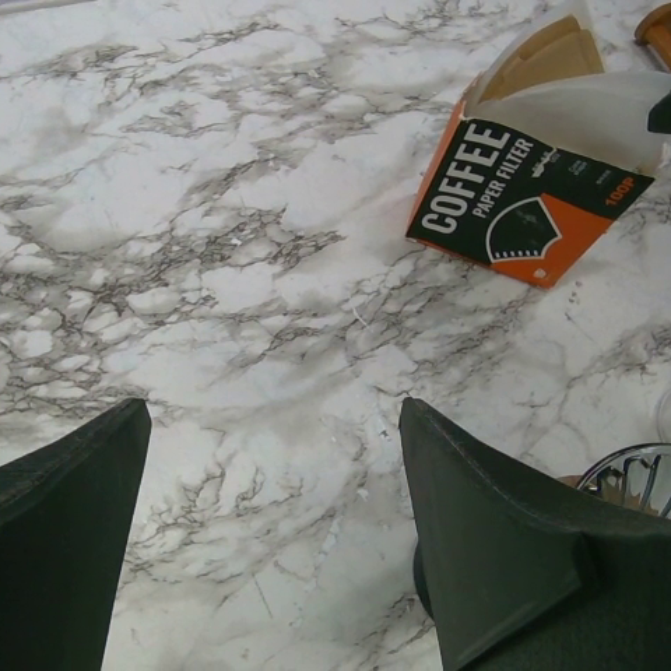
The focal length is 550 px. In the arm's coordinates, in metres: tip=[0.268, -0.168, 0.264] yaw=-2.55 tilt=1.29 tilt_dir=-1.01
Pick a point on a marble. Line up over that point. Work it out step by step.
Marble: at (116, 199)
Where the gripper would land: (252, 516)
Gap right in the image ≈ -0.122 m
Gap up in the image ≈ 0.252 m
Image right, in the arm's axes = (cos(yaw), sin(yaw)) = (cos(-2.55), sin(-2.55)) = (-0.830, -0.558)
Image up, in the arm's axes = (-sin(yaw), cos(yaw)) = (0.558, -0.830)
Move = gap right × image right + gap up × image up = -0.122 × (-0.830, -0.558) + 0.252 × (0.558, -0.830) = (0.242, -0.141) m
Goal = tip + move = (0.268, -0.168) + (0.242, -0.141) = (0.510, -0.309) m
Length of the move = √(0.242² + (-0.141)²) = 0.280 m
Already lined up (within 0.02 m)? 0.280 ≥ 0.02, so no
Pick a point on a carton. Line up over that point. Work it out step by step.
Carton: at (548, 153)
Where the gripper would land: (252, 516)
Gap right in the image ≈ 0.184 m
Gap up in the image ≈ 0.216 m
Image right, in the arm's axes = (cos(yaw), sin(yaw)) = (cos(-2.55), sin(-2.55)) = (-0.830, -0.558)
Image up, in the arm's axes = (-sin(yaw), cos(yaw)) = (0.558, -0.830)
Move = gap right × image right + gap up × image up = 0.184 × (-0.830, -0.558) + 0.216 × (0.558, -0.830) = (-0.032, -0.282) m
Goal = tip + move = (0.268, -0.168) + (-0.032, -0.282) = (0.236, -0.450) m
Length of the move = √((-0.032)² + (-0.282)²) = 0.284 m
Already lined up (within 0.02 m)? 0.284 ≥ 0.02, so no
